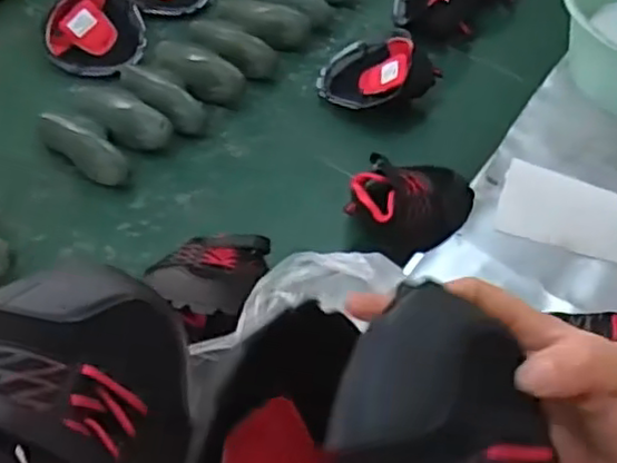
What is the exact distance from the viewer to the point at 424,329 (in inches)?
10.80

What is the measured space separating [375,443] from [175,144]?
0.75m

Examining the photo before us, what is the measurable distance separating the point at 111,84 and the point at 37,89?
0.349 feet

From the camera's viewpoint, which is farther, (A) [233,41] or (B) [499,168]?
(A) [233,41]

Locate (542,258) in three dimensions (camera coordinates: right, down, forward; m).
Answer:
(0.262, 0.030, 0.812)

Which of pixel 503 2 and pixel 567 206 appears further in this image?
pixel 503 2

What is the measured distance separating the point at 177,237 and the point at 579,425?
617 mm

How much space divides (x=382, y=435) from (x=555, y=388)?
0.08 metres

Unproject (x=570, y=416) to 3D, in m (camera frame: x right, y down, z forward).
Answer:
(0.112, 0.079, 0.313)

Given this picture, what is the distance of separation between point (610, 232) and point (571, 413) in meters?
0.54

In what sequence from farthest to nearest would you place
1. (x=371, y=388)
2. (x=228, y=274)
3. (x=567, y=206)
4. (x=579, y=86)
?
(x=579, y=86), (x=567, y=206), (x=228, y=274), (x=371, y=388)

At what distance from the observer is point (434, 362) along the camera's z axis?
0.876ft

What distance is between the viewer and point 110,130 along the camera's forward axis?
0.95 meters

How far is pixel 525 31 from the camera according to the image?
46.06 inches

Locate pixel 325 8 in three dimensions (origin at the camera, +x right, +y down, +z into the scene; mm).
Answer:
(27, -344, 1111)

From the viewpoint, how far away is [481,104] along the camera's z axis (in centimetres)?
105.5

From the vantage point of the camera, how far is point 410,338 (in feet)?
0.89

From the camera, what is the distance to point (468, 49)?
111.1 centimetres

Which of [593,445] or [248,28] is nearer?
[593,445]

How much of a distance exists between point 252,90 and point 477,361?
806 millimetres

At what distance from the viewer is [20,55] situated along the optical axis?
1.07 metres

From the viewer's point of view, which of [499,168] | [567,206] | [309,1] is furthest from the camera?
[309,1]

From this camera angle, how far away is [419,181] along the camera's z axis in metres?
0.85
